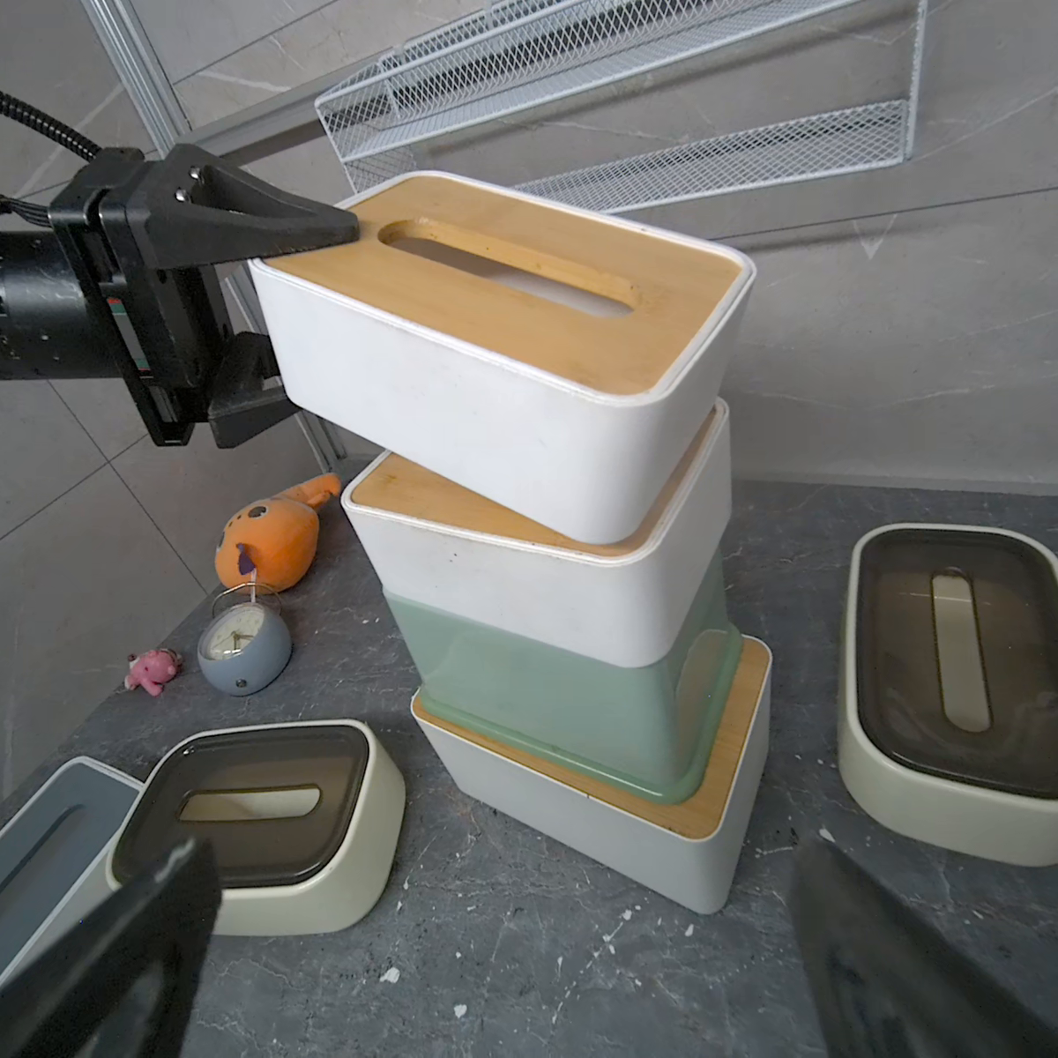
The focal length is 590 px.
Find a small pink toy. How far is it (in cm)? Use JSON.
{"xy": [158, 666], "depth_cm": 63.5}
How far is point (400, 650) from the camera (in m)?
0.589
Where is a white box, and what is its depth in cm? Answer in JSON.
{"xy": [599, 604], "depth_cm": 24.6}
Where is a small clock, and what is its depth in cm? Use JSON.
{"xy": [246, 641], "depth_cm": 58.6}
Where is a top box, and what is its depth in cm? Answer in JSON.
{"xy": [510, 336], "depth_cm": 19.8}
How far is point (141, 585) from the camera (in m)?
0.755
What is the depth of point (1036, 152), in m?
0.416
